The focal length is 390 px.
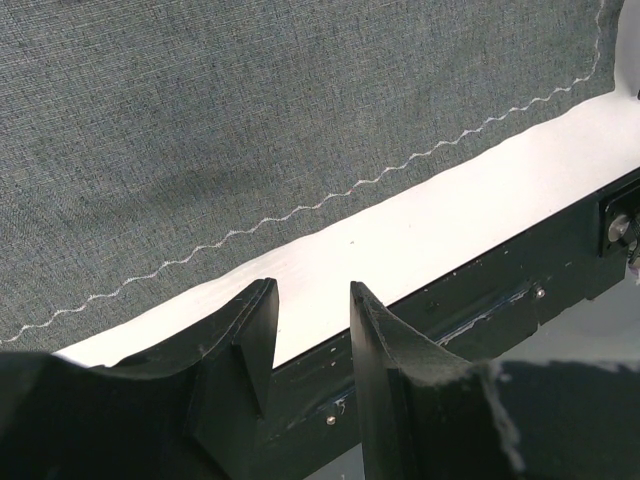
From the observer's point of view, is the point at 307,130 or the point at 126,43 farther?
the point at 307,130

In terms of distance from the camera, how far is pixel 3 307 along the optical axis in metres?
0.208

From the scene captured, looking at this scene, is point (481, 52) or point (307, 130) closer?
point (307, 130)

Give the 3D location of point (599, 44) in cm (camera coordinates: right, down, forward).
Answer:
(21.3, -15.4, 30.0)

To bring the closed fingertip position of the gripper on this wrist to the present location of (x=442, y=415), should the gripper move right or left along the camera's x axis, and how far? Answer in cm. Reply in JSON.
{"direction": "right", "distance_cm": 1.6}

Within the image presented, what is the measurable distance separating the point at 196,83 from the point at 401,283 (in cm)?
20.8

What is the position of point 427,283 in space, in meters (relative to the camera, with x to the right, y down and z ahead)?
(0.087, 0.033, 0.330)

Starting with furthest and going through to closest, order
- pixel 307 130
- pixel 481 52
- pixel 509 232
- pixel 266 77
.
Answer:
pixel 509 232 → pixel 481 52 → pixel 307 130 → pixel 266 77

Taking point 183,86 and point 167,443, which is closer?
point 167,443

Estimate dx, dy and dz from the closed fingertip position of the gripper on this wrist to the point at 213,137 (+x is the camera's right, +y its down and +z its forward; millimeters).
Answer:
(-57, -75, 67)

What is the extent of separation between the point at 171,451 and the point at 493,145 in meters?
0.302

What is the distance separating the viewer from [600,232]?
39.6 cm

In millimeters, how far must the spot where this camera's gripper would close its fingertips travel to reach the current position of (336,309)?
157

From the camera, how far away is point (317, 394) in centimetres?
32.7

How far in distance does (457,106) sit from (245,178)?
0.156 meters

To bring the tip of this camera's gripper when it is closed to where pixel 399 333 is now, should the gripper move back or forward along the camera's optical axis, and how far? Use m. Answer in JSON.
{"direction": "back", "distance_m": 0.058}

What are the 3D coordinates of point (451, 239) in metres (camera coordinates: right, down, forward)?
(0.104, -0.003, 0.321)

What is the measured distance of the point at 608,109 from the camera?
0.334m

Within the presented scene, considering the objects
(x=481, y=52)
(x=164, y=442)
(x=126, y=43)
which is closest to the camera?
(x=164, y=442)

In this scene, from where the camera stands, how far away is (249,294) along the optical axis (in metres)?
0.121

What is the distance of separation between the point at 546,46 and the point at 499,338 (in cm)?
26.7

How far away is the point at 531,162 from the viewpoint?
1.058 ft

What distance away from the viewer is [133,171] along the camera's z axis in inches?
8.13

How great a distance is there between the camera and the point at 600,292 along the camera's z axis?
0.442m

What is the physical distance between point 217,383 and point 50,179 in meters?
0.179

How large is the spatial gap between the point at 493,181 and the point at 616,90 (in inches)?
5.45

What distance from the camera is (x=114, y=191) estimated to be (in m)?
0.206
